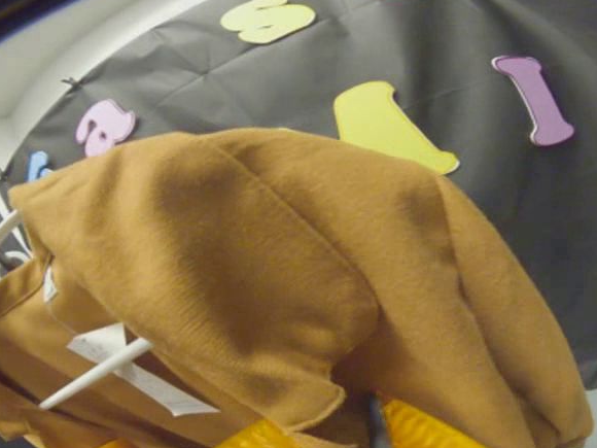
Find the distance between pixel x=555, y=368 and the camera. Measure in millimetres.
94 millimetres
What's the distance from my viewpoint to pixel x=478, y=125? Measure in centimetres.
47.9 centimetres
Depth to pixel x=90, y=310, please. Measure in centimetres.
12.8 centimetres
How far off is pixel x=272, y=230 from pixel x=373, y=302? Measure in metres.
0.041 metres
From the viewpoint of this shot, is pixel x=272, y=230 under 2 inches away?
nope
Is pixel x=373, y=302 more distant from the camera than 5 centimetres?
yep
